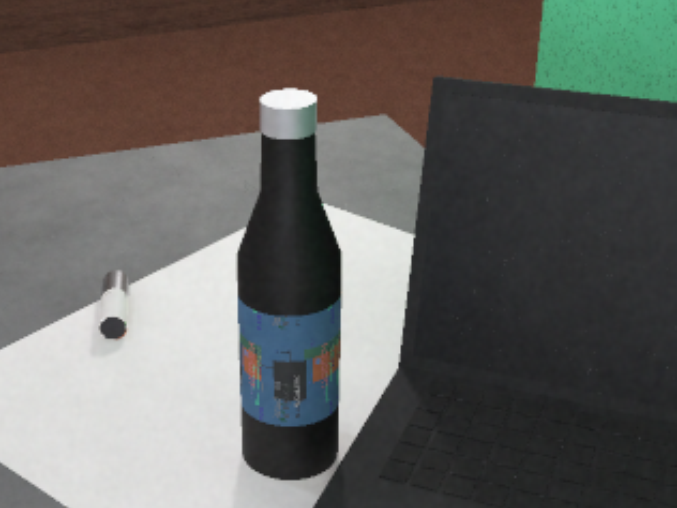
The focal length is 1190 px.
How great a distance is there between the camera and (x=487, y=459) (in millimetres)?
719

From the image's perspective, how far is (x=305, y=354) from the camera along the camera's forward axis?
0.675m

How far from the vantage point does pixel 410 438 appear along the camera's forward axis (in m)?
0.735

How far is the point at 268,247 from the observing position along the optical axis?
651mm

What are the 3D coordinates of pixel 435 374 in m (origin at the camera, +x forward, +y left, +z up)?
(0.802, -0.064, -0.081)

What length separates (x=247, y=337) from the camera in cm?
68.1

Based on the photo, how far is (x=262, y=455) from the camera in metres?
0.712

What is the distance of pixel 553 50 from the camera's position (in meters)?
1.282

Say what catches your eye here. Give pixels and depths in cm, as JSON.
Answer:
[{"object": "battery", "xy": [114, 305], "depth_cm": 85.8}, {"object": "bottle", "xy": [290, 303], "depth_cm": 65.8}]

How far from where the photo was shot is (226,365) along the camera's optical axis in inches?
32.58
